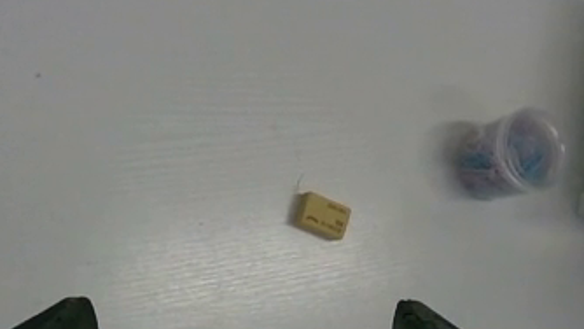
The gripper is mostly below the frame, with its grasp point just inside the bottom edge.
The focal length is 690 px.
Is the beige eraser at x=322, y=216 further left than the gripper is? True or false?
false
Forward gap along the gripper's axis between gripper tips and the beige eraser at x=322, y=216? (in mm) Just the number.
209
